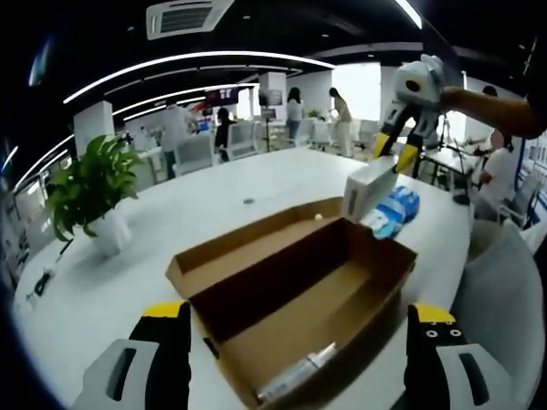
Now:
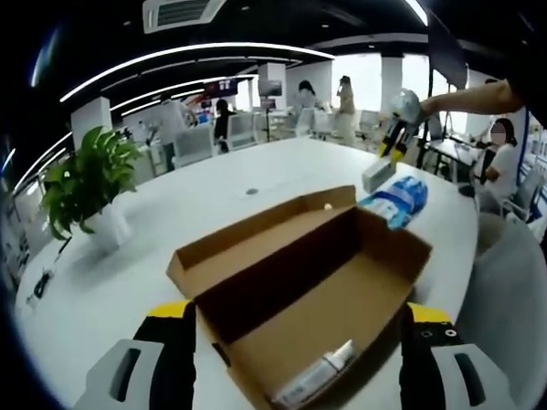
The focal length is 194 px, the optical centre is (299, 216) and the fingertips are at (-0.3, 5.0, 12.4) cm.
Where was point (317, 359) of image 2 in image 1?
[301, 359]
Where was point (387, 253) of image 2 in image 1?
[373, 261]
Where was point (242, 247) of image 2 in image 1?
[238, 252]
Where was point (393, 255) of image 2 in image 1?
[379, 262]
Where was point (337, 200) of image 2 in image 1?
[327, 211]
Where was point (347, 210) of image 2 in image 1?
[335, 220]
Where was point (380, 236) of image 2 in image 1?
[368, 245]
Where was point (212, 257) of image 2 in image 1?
[209, 262]
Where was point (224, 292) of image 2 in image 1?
[217, 294]
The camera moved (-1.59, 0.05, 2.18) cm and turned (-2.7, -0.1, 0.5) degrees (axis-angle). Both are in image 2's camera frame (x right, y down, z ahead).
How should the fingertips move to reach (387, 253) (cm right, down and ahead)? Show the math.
In image 1: (373, 261)
Lens distortion: too large to triangulate
Depth by eye: about 30.7 cm
Right of the camera: about 15.3 cm
Down from the camera: about 6.5 cm
Offset = (right, down, depth) - fingertips = (15.3, 6.5, 30.7) - (-0.3, 5.0, 12.4) = (15.6, 1.5, 18.3) cm
Between the fingers? no
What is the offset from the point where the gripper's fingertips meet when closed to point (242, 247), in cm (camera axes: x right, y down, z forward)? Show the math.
In image 1: (238, 252)
Lens distortion: small
Without the rotation = (238, 252) rotated by (2.7, 0.1, -0.5) degrees = (239, 243)
Parallax in y = 243 - 247 = -4 px, too small to triangulate
Depth by eye: about 34.0 cm
Right of the camera: about -10.4 cm
Down from the camera: about 5.7 cm
Offset = (right, down, depth) - fingertips = (-10.4, 5.7, 34.0) - (-0.3, 5.0, 12.4) = (-10.1, 0.7, 21.6) cm
Between the fingers? no
